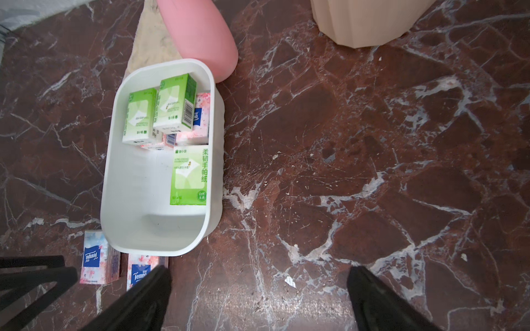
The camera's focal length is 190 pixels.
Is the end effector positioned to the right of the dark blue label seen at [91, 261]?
Yes.
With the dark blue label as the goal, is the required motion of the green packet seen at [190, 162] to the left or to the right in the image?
Left.
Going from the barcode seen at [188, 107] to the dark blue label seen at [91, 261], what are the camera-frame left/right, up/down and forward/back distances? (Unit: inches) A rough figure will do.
Left 6 inches, then down 9 inches, then forward 1 inch.
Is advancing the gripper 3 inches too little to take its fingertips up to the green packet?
Yes.
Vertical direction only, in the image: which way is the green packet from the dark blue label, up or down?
Up.
